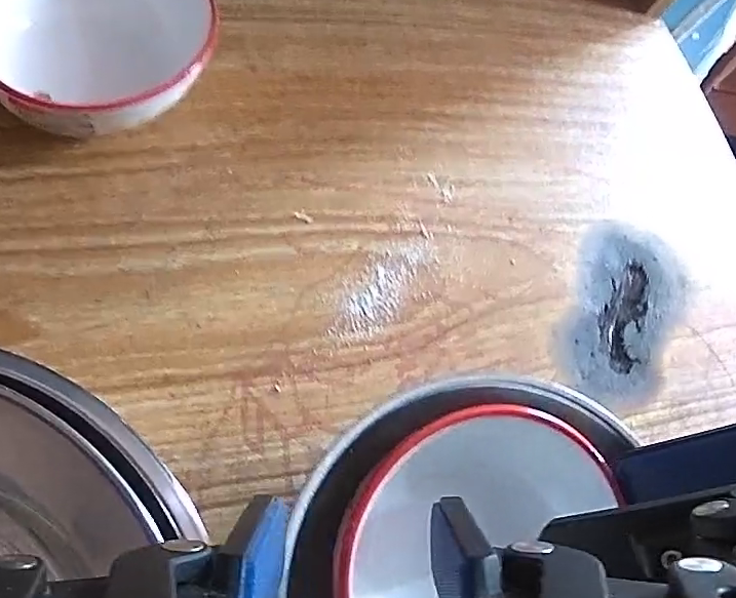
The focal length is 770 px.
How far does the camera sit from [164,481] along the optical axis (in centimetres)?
18.3

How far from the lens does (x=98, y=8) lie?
0.854ft

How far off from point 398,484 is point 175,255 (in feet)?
0.378

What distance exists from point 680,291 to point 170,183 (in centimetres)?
22.2

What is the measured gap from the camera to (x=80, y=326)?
0.222 metres

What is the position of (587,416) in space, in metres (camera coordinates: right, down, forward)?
(0.056, 0.030, 0.190)

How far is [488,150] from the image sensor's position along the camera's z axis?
31.9cm

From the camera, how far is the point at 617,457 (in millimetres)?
189

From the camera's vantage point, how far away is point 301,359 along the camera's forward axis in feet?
0.802

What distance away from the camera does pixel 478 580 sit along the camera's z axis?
10.1cm

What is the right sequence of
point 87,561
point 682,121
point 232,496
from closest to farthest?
point 87,561 < point 232,496 < point 682,121

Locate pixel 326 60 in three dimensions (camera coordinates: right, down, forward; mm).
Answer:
(-17, -99, 310)

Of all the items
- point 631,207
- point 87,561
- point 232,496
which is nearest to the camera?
point 87,561

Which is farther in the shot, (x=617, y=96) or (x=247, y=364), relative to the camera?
(x=617, y=96)

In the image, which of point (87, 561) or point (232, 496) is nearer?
point (87, 561)

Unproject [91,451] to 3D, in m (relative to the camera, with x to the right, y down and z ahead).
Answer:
(-0.068, 0.037, 0.179)

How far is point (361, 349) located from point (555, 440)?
0.087 metres

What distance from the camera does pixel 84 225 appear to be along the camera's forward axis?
0.238 meters

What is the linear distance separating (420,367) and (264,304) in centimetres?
5.7

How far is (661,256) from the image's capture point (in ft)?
1.087

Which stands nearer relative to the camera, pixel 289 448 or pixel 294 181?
pixel 289 448

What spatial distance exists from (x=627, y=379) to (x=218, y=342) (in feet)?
0.523

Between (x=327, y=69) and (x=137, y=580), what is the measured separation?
256 mm
